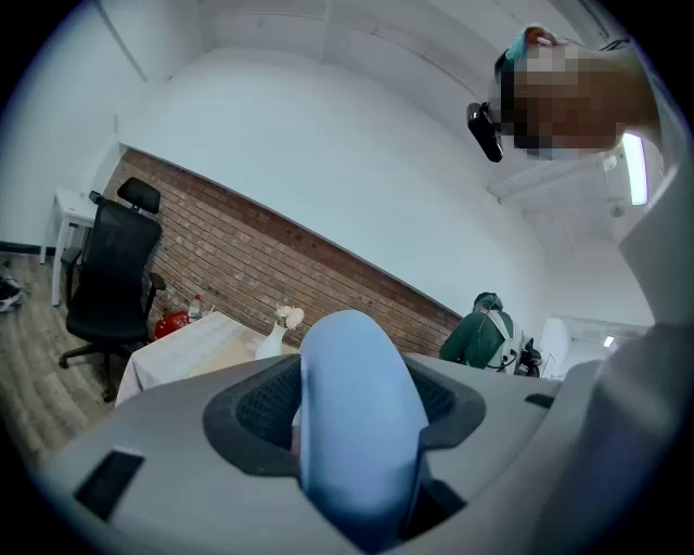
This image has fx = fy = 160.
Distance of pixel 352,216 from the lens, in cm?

108.3 cm

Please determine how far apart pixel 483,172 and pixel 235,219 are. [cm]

251.7 cm

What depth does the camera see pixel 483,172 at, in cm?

135.6 cm

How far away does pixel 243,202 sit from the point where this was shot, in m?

1.088 m

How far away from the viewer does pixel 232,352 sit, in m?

0.641 m

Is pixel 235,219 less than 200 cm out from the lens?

yes

